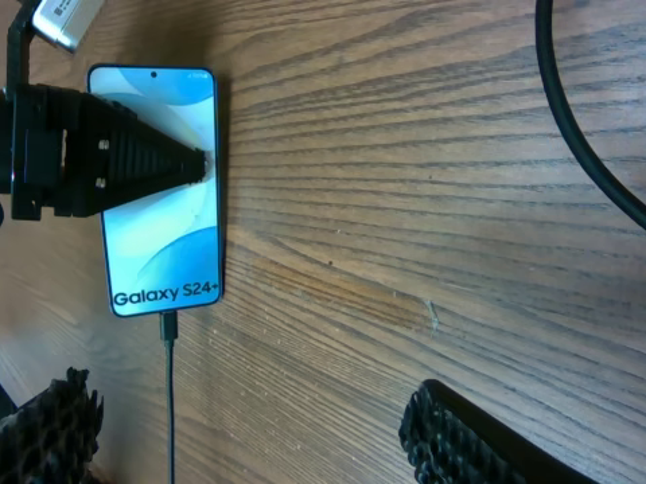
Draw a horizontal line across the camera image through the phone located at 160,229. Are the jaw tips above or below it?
below

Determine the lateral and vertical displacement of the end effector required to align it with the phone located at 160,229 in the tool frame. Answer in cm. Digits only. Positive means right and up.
[-6.6, -3.9]

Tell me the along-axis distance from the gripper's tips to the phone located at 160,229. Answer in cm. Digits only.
18.6

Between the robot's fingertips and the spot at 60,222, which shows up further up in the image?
the spot at 60,222

